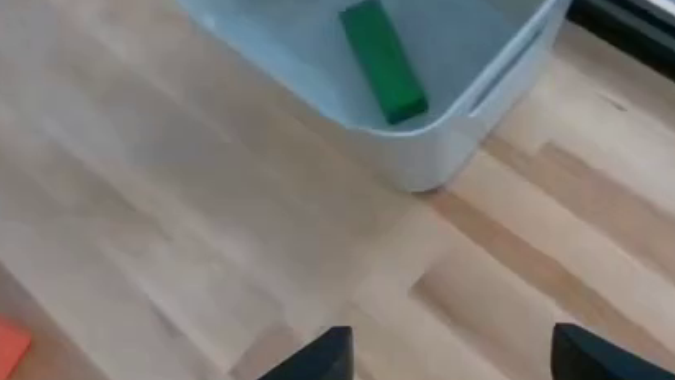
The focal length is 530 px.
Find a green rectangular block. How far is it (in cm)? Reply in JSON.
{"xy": [374, 40], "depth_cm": 30.4}
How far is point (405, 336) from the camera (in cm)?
27.2
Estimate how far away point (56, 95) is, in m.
0.332
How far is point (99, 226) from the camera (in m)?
0.304
